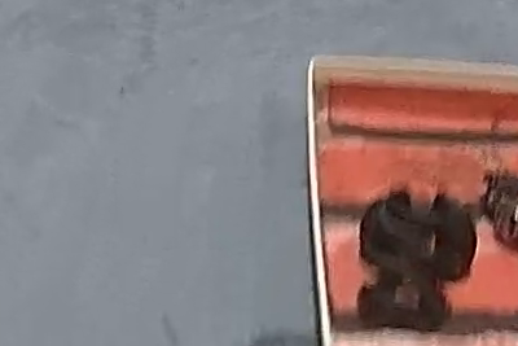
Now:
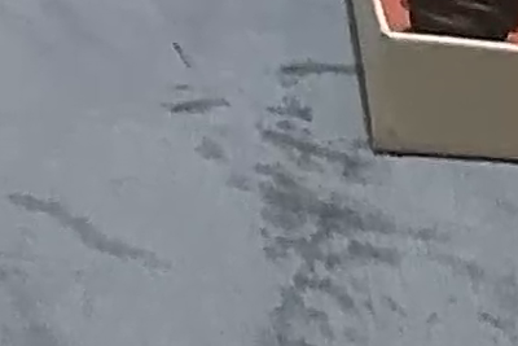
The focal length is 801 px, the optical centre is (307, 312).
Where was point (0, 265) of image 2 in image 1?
out of view
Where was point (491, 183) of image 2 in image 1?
out of view
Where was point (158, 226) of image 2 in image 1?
out of view
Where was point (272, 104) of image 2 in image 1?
out of view
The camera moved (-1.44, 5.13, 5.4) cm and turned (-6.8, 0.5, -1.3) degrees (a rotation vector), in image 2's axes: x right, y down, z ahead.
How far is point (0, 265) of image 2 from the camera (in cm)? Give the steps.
Same point in image 1: out of view, so can't triangulate
Depth by eye ~ 17.0 cm
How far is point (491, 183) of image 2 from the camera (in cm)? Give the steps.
Same point in image 1: out of view, so can't triangulate
Depth by eye ~ 20.3 cm
